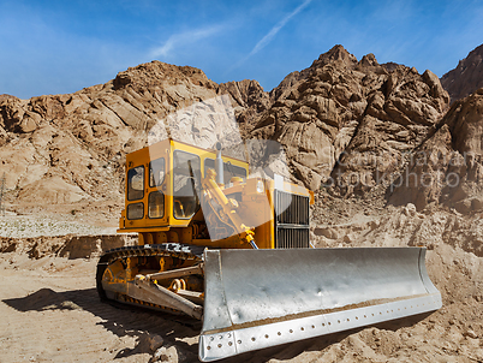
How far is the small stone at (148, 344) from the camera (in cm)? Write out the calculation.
Opposite edges: (136, 342), (163, 342)
Actual span ≈ 32.0 cm
Span in the image = 163 - 136 = 27 px
Focal length ≈ 360 px
Depth = focal length × actual span / span in the image = 360 × 32.0 / 27 = 426.7 cm
